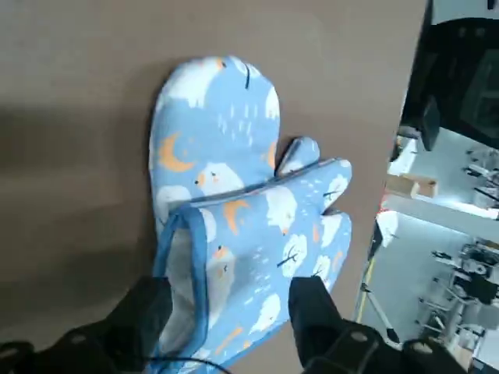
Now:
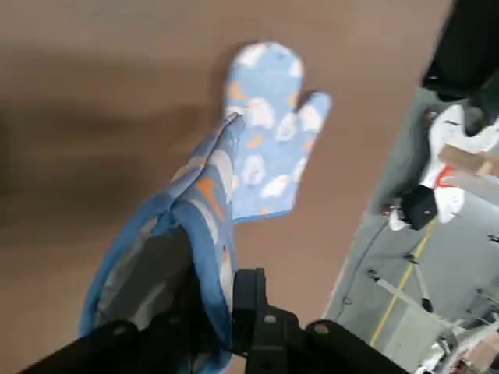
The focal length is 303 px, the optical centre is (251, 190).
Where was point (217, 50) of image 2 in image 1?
[120, 76]
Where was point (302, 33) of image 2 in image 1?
[271, 46]
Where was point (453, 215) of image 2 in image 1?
[391, 237]
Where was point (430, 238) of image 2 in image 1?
[375, 263]
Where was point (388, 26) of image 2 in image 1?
[373, 41]
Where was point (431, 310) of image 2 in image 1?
[397, 339]
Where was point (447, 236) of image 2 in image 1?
[389, 257]
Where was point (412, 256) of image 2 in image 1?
[364, 285]
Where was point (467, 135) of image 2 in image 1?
[392, 160]
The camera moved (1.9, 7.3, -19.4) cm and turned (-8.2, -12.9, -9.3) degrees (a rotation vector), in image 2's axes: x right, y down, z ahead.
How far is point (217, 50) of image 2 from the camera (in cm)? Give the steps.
Match in image 1: (120, 76)
Lens distortion: small
Without the rotation = (120, 76) rotated by (8.2, 12.9, 9.3) degrees = (212, 18)
Disparity in y = 18 - 50 = -32 px
Pixels from centre = 18 - 190 = -172 px
Depth = (focal length * move down - pixels from centre * move ahead) / disparity = (303 * 7.3 - (-172) * (-19.4)) / (-32) = (2211.9 - 3336.8) / (-32) = -1124.9 / (-32) = 35.2 cm
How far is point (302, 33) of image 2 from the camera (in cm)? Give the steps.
Match in image 1: (271, 46)
Lens distortion: small
Without the rotation = (271, 46) rotated by (8.2, 12.9, 9.3) degrees = (377, -9)
Disparity in x = 377 - 302 = 75 px
Pixels from centre = 377 - 251 = 126 px
Depth = (focal length * move right - pixels from centre * move ahead) / disparity = (303 * 1.9 - 126 * (-19.4)) / 75 = (575.7 - (-2444.4)) / 75 = 3020.1 / 75 = 40.3 cm
